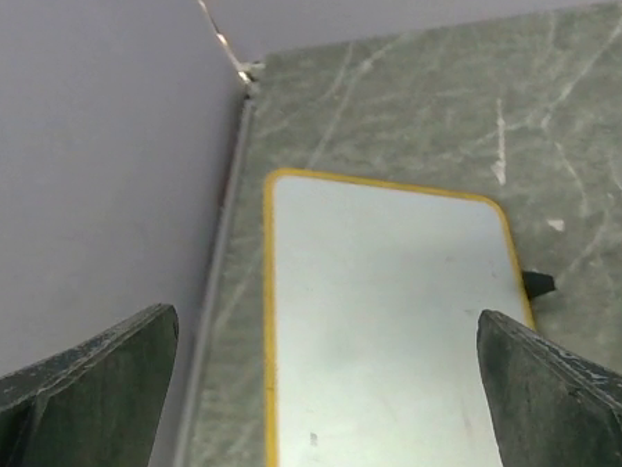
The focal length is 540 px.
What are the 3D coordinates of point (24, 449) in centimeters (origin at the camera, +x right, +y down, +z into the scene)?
(-4.3, 3.2, 8.1)

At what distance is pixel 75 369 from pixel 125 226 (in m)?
0.391

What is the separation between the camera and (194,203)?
588mm

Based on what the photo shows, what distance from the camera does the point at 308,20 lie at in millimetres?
645

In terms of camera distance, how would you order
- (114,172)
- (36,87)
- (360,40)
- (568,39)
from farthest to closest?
(360,40) → (568,39) → (114,172) → (36,87)

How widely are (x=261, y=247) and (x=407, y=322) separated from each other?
21.8cm

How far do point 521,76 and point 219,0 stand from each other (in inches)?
13.69

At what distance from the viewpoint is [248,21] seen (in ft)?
2.152

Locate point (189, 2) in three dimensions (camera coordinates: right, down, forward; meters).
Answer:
(-0.134, -0.255, 0.610)

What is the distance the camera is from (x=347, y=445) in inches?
12.81

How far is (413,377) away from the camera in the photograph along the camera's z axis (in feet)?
1.189

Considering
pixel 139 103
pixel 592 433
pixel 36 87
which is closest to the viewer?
pixel 592 433

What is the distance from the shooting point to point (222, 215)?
63.8 cm

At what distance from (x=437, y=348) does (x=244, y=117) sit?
397 mm

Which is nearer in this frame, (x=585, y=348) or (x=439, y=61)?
(x=585, y=348)

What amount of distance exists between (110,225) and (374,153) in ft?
0.890

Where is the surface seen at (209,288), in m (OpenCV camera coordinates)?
(-0.103, 0.057, 0.557)

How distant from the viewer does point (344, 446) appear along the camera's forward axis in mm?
325

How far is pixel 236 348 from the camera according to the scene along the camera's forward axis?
1.680 feet

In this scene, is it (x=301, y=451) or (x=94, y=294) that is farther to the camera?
(x=94, y=294)

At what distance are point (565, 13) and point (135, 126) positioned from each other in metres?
0.468

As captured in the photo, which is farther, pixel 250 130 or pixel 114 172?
pixel 250 130

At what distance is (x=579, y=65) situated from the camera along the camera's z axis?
0.548 meters
